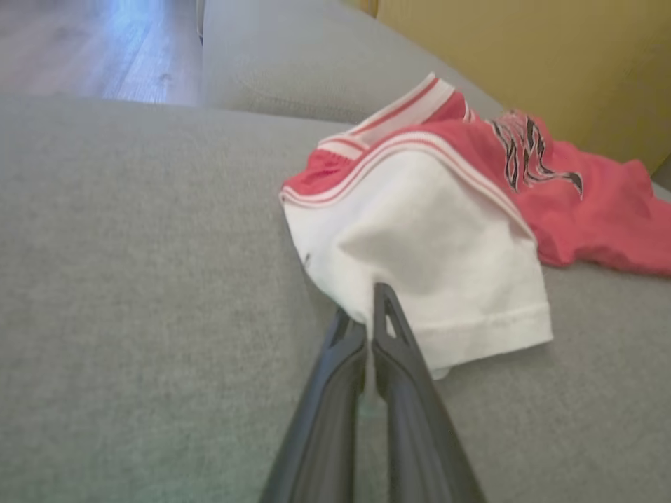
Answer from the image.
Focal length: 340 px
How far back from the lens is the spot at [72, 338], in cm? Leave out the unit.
10.7

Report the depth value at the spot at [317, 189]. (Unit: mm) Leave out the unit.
170

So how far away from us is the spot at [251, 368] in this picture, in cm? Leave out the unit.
11.0

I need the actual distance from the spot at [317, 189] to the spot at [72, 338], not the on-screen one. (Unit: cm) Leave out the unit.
11.0

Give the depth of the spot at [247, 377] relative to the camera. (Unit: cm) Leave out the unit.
10.8

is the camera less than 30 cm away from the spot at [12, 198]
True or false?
true

